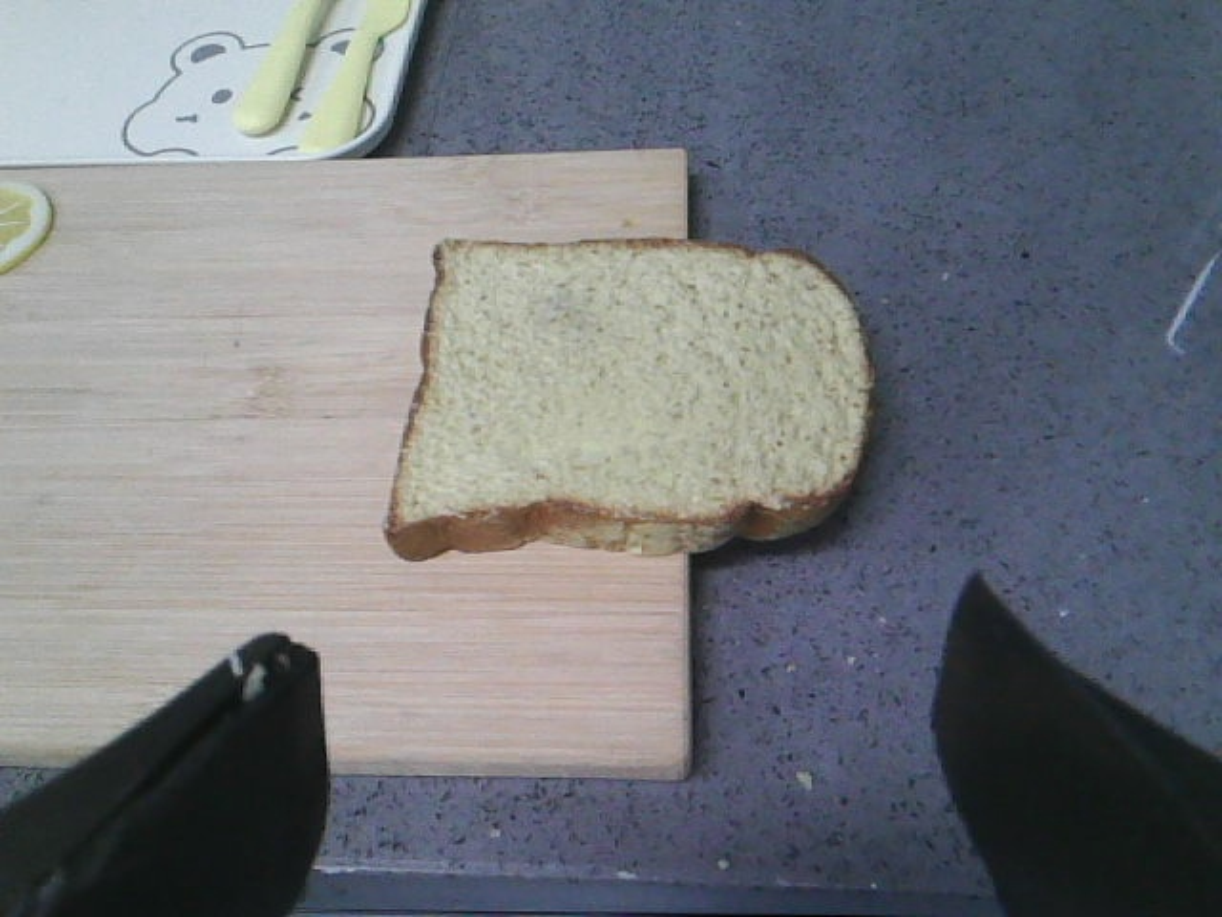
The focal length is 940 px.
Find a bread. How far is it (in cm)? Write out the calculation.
Location: (646, 396)
Endpoints: (415, 400), (867, 400)
Size in pixels = 867 − 415 = 452 px
Real size ≈ 13.7 cm
Distance from the camera = focal length × real size ÷ size in pixels = 940 × 13.7 ÷ 452 = 28.5 cm
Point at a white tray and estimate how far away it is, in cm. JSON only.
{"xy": [128, 81], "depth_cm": 45.0}
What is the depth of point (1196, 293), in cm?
32.9
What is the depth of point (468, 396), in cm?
29.1
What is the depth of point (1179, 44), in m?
0.408
